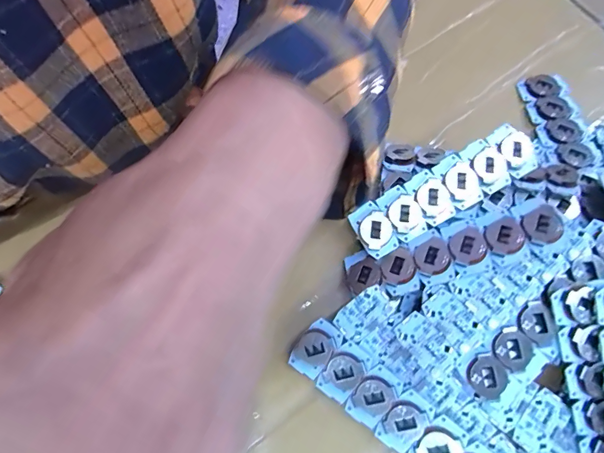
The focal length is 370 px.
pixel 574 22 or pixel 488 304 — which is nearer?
pixel 488 304

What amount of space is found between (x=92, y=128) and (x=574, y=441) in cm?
27.9

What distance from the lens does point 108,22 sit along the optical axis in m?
0.15

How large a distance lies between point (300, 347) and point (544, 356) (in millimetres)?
119

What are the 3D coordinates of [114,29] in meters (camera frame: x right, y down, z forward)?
(-0.080, -0.084, 0.156)

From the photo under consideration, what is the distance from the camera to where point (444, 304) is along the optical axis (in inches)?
7.22

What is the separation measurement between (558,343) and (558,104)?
0.15 meters

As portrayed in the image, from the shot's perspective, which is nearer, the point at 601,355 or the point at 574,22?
the point at 601,355

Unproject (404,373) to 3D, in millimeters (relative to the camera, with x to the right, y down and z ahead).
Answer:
(51, 74, 184)

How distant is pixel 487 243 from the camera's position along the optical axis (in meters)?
0.19

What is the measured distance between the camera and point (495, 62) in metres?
0.27

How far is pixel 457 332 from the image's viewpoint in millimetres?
177

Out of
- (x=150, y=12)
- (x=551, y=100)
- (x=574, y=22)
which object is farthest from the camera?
(x=574, y=22)

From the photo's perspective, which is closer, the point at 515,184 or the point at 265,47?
the point at 265,47

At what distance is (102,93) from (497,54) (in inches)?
10.47

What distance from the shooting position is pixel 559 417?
0.18 m

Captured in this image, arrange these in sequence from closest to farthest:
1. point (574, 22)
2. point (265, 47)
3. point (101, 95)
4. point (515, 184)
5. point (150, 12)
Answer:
point (265, 47)
point (150, 12)
point (101, 95)
point (515, 184)
point (574, 22)

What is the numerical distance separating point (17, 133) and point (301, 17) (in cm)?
12.7

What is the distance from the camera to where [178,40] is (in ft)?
0.54

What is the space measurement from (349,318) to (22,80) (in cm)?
17.5

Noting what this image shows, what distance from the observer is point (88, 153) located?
0.598 feet

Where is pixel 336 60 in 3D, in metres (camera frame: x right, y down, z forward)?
(0.013, -0.063, 0.139)

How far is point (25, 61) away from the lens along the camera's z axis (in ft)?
0.46
